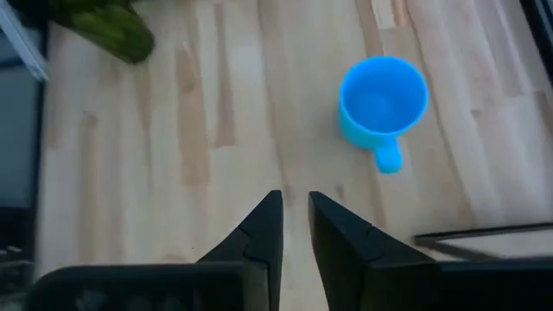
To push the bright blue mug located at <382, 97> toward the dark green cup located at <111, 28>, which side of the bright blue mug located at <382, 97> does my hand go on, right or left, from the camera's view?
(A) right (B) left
A
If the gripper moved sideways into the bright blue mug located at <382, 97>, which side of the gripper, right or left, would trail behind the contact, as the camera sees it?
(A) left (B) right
A
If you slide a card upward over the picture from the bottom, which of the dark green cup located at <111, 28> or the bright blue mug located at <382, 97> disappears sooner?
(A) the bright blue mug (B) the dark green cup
A
